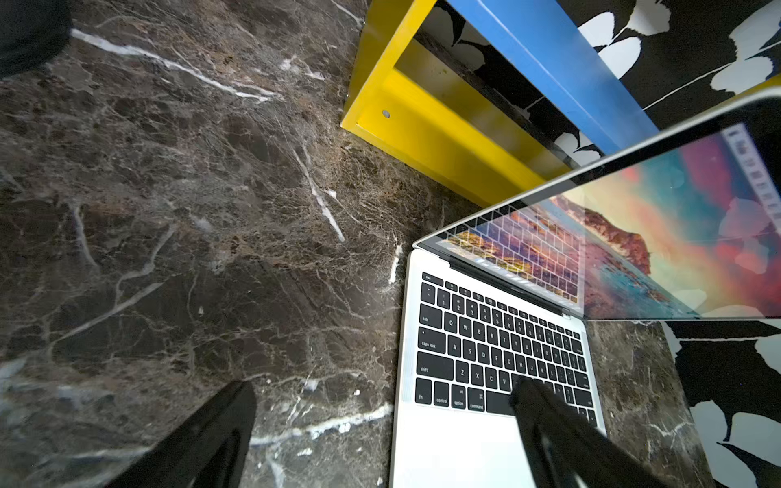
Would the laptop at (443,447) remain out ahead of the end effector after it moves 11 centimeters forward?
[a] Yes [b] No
[b] No
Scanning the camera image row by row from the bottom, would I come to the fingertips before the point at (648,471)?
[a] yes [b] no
[b] no
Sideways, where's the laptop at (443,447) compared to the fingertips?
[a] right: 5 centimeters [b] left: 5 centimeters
[a] right: 5 centimeters
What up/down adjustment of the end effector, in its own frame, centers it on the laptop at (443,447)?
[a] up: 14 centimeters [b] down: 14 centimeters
[b] down: 14 centimeters
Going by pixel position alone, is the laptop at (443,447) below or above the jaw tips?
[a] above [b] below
[b] below
